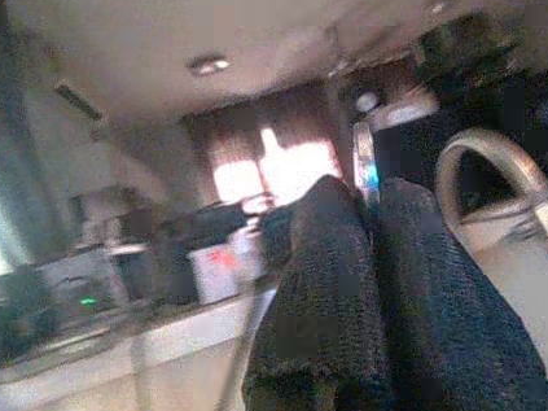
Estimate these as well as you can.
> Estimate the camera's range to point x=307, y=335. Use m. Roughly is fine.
0.06 meters.
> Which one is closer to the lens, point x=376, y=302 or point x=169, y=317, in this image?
Point x=376, y=302.
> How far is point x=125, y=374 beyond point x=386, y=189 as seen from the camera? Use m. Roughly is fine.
0.49 meters.
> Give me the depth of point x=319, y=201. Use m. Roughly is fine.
0.09 meters.
